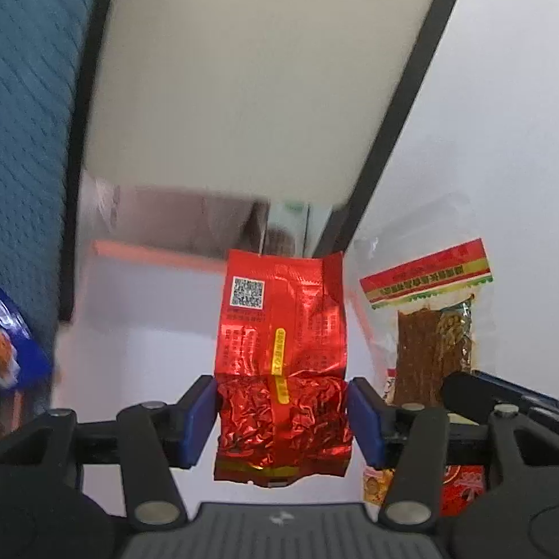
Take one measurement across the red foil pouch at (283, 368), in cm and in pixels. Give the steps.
Physical size ≈ 5.0 cm
Edge pixels: (215, 368), (345, 368)
Size in pixels = 345 − 215 = 130 px
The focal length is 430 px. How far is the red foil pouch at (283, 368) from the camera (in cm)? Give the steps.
Distance = focal length × physical size / size in pixels = 430 × 5.0 / 130 = 16.5 cm
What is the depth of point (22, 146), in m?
0.283
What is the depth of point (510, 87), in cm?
49.5
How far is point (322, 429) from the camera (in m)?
0.151
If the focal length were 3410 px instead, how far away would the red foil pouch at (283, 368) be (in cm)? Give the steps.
Distance = focal length × physical size / size in pixels = 3410 × 5.0 / 130 = 131.2 cm
